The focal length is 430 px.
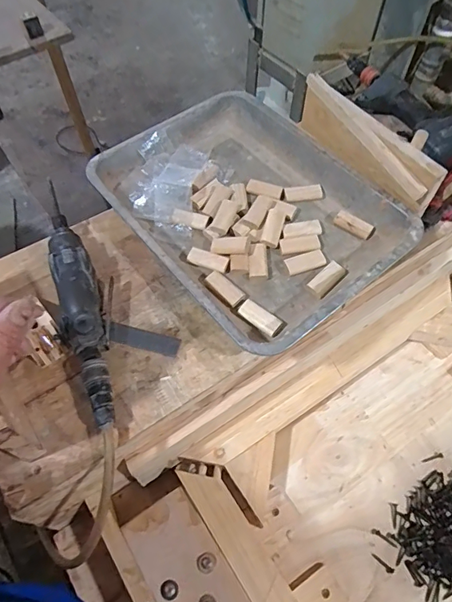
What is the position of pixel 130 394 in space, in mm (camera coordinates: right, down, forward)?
(-105, 103, 476)

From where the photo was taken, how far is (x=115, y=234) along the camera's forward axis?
0.598 m

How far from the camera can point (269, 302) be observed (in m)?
0.536

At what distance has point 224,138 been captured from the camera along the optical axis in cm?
70.3

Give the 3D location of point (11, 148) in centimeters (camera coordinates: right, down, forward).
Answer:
(-64.3, -45.8, 129.7)

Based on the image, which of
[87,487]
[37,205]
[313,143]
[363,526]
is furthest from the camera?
[37,205]

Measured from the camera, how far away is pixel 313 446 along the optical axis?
599 millimetres

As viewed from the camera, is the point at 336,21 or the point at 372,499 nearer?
the point at 372,499

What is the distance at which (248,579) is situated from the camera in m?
0.482

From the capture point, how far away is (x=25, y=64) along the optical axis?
87.76 inches

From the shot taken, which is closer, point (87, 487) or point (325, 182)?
point (87, 487)

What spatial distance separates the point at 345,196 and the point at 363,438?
339 millimetres

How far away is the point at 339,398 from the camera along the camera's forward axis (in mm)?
635

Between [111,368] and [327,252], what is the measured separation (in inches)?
12.14

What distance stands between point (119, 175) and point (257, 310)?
0.977 ft

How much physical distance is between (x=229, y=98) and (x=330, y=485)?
0.587 metres

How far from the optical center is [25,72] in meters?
2.256

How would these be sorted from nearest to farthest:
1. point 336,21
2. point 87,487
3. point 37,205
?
point 87,487
point 336,21
point 37,205

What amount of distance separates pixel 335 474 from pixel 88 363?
35.7 cm

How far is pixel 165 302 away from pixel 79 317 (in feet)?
0.349

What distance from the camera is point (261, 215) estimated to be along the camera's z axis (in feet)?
1.940

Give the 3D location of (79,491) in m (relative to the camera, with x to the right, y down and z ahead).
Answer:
(-0.165, 0.215, 0.488)

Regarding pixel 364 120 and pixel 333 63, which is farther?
pixel 333 63
